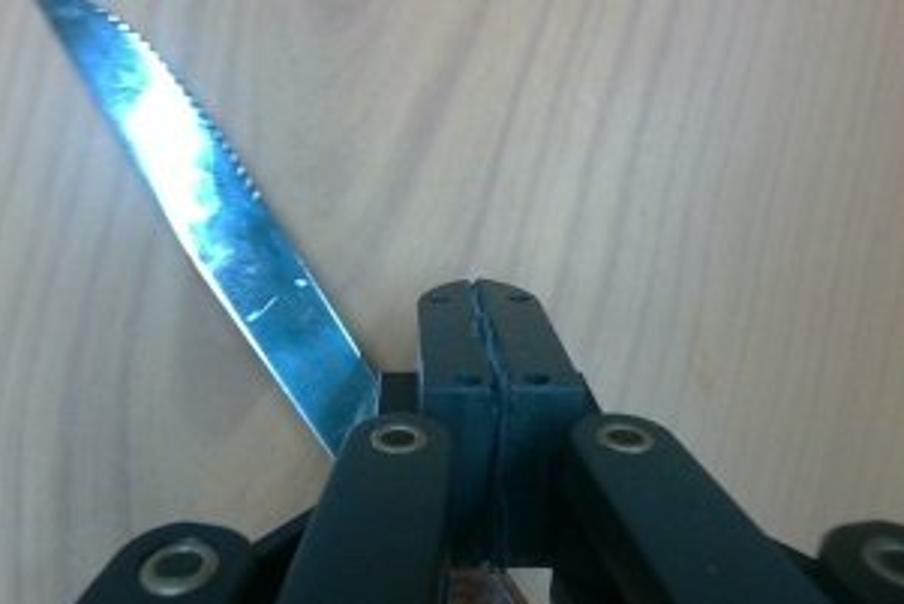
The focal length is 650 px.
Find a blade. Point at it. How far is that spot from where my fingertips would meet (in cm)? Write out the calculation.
Where the fingertips would meet: at (485, 398), depth ≈ 11.2 cm
Blade: at (229, 232), depth ≈ 11.4 cm
Forward = object depth − fingertip depth = 11.4 − 11.2 = 0.2 cm
Right of the fingertips ≈ -4.5 cm
Down from the fingertips ≈ -2.9 cm
Total distance = √(forward² + right² + down²) = √(0.2² + (-4.5)² + (-2.9)²) = 5.4 cm
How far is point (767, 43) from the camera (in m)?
0.123
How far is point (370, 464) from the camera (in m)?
0.071
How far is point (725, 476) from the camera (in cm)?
12.2
